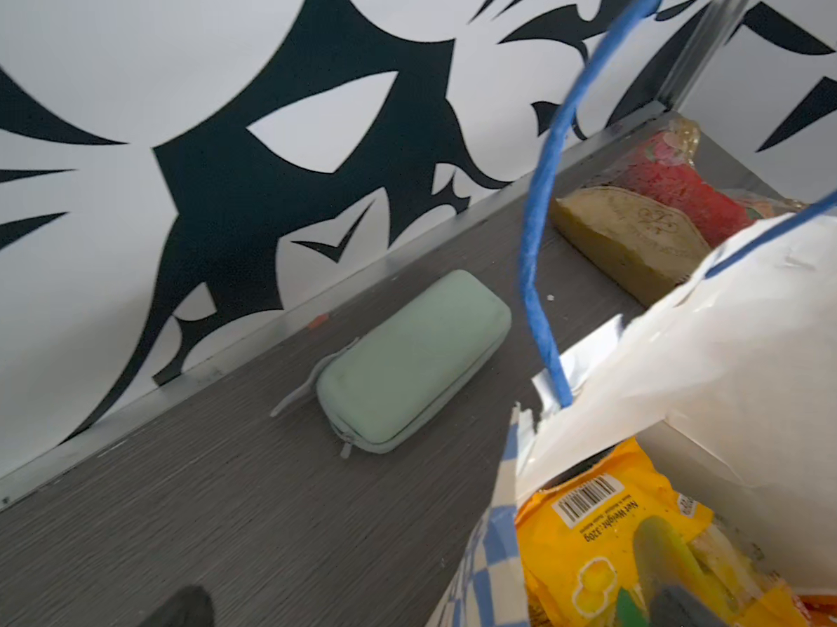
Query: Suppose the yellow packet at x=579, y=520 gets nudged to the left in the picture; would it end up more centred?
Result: Yes.
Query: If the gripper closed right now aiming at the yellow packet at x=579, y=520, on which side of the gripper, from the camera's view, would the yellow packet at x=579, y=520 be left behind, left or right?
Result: Right.
